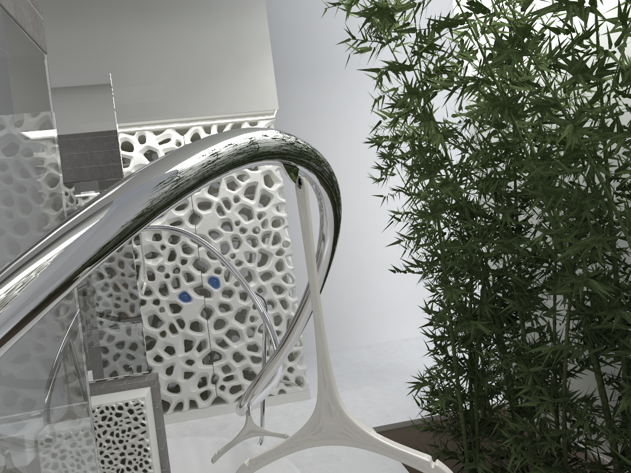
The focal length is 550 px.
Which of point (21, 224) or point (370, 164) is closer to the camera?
point (21, 224)

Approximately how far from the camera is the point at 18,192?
5.02 feet

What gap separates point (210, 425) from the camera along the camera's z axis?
218 inches

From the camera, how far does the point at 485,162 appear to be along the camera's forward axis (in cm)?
360

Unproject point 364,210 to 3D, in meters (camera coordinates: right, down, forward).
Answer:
(0.76, -0.40, 8.49)

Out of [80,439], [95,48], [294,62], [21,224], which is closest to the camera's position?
[21,224]

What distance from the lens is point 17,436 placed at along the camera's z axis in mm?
1318

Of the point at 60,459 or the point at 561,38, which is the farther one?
the point at 561,38

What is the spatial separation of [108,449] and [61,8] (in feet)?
13.9

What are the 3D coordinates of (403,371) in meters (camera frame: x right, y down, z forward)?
(1.08, 1.64, 6.67)

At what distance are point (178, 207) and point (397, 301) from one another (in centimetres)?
381

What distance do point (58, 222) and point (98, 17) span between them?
4.24m

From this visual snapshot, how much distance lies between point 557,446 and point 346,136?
6.26 meters

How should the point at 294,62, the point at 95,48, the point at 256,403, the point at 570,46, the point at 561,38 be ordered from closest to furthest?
the point at 570,46, the point at 256,403, the point at 561,38, the point at 95,48, the point at 294,62

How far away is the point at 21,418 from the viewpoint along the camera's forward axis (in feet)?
4.44

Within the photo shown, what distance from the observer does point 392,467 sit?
4038mm

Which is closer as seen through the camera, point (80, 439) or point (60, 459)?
point (60, 459)

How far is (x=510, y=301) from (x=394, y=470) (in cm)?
170

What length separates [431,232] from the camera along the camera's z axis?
504 centimetres

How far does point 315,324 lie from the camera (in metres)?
0.99

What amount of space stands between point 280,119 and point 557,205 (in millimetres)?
6374

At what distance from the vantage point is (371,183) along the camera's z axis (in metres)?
8.52

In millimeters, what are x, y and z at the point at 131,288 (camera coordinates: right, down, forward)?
(-1203, 341, 3575)
